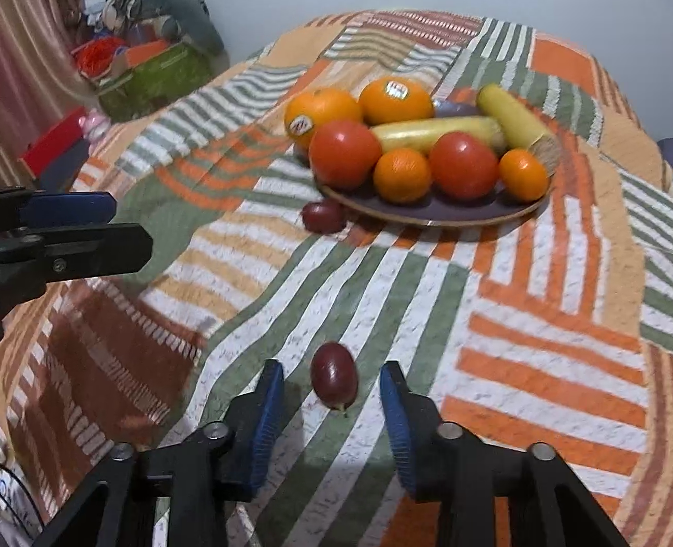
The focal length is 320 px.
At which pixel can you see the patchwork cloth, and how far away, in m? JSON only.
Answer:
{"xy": [546, 313], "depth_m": 0.147}

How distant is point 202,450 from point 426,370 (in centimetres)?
10.0

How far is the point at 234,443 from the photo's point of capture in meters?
0.072

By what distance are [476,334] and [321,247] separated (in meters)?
0.105

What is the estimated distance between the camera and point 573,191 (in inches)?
7.75

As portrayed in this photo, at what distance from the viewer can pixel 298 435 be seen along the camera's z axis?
0.118 metres

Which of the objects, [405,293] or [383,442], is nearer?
[383,442]

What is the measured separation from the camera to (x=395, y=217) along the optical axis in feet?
0.602

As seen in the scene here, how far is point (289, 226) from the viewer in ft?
0.698

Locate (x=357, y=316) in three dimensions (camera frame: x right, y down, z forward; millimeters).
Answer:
(11, 21, 158)

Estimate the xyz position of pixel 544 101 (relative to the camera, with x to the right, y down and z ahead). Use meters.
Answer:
(0.253, -0.214, 0.289)

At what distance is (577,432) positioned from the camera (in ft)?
0.333

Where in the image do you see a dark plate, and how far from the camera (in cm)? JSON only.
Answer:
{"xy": [520, 209], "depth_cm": 17.3}

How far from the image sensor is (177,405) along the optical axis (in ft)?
0.421

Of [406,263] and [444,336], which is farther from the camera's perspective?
[406,263]

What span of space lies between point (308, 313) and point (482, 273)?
9.7 centimetres

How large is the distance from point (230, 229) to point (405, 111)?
16.5 cm

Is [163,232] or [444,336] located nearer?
[444,336]

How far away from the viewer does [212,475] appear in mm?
59
